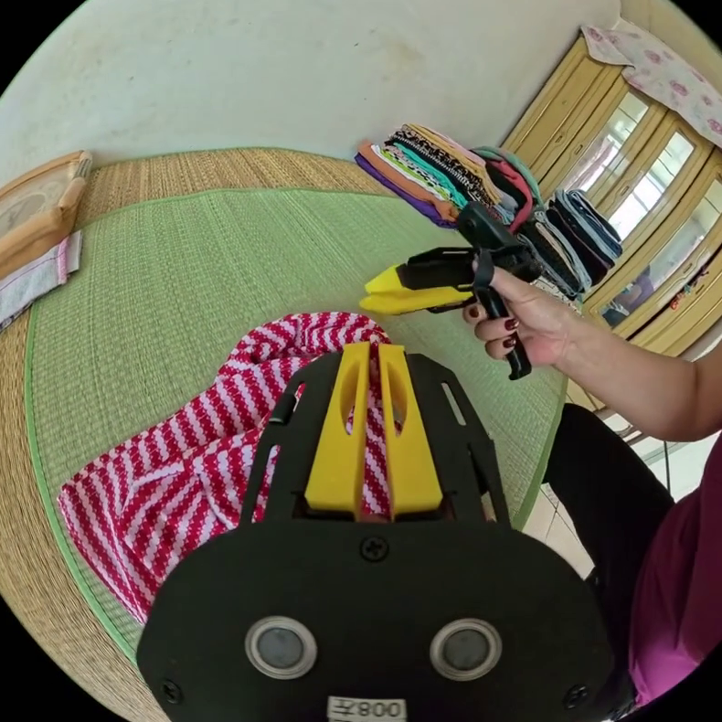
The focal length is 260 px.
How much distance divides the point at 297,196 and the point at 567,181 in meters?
1.79

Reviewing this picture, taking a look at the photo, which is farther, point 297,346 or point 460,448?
point 297,346

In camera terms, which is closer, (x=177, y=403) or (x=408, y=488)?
(x=408, y=488)

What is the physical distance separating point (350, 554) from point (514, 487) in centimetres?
38.0

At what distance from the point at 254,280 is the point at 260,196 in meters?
0.29

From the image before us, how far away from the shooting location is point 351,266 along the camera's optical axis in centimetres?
46.9

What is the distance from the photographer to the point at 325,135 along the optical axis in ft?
2.41

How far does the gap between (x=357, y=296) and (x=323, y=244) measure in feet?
0.47

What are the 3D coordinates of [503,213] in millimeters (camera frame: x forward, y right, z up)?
(1153, 780, 815)

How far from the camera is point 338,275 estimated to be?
43.9cm

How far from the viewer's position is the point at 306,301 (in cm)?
37.6

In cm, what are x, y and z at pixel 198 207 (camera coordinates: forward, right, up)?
(39.5, -32.3, 29.9)

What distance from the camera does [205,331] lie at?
0.932ft

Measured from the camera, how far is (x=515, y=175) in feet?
3.34

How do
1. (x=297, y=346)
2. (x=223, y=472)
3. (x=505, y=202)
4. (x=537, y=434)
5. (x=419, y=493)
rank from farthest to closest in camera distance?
(x=505, y=202)
(x=537, y=434)
(x=297, y=346)
(x=223, y=472)
(x=419, y=493)

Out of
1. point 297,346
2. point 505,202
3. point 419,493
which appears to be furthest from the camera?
point 505,202

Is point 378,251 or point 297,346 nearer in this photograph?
point 297,346

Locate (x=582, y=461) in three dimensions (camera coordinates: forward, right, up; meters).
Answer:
(0.399, 0.467, -0.217)

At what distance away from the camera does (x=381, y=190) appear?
79.7 cm

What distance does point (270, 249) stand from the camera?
408mm

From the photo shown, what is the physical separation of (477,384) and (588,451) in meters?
0.33

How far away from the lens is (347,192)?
0.67 m

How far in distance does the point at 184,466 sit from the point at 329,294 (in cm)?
31.2
